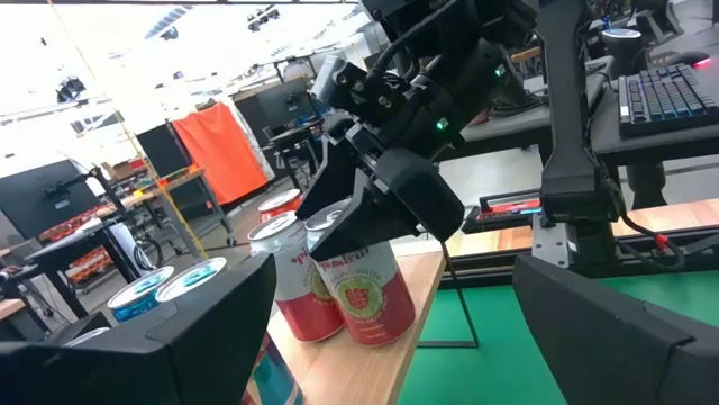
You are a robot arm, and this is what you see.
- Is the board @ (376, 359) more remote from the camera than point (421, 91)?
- Yes.
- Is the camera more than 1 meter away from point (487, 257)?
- No.
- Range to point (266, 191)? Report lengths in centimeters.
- 553.4 centimeters.
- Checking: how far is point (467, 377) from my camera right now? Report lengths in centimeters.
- 43.6 centimeters.
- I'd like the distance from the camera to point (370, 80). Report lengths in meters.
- 0.241 meters.
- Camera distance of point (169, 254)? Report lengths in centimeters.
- 419.9 centimeters.
